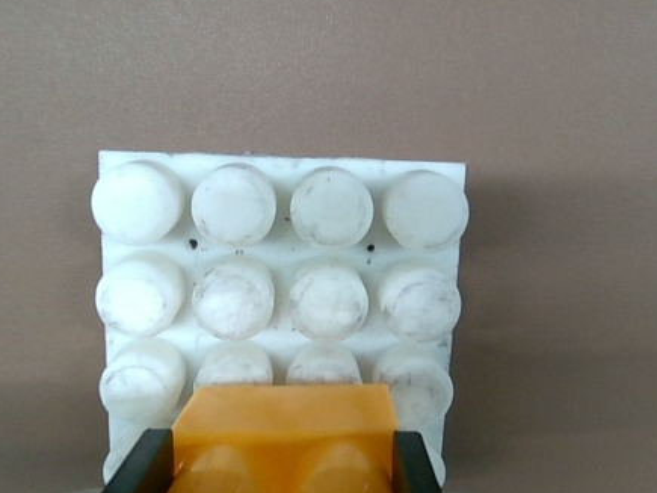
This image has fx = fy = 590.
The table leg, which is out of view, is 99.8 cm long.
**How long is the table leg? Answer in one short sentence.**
The table leg is 99.8 cm long.

**Let me know the depth of the spot at (478,164).**
214 mm

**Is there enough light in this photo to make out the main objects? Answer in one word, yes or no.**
Yes

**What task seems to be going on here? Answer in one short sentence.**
A gripper seems to be placing an orange block on a white studded base, or removing it.

**Please tell me the depth of the spot at (236,440) as seen from the camera.**
150 mm

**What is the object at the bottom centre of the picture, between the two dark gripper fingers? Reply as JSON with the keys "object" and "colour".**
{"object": "toy building block", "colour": "orange"}

**Can you tell how far the block at (278,481) is from the camera?**
148 mm

